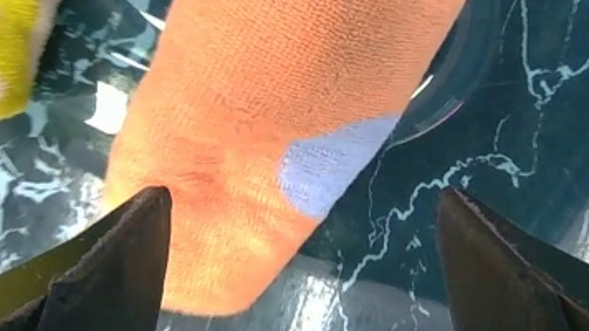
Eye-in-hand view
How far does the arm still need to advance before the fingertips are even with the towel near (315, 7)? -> Approx. 35 millimetres.
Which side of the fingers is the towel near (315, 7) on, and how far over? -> Close to 3 millimetres right.
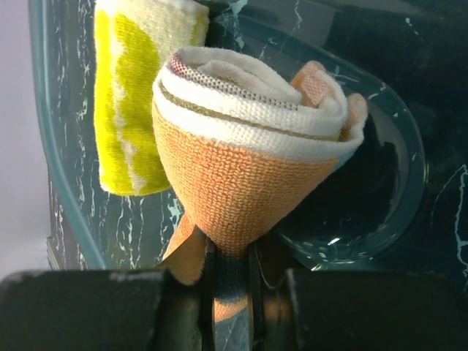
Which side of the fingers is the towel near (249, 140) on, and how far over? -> Close to 5 millimetres right.
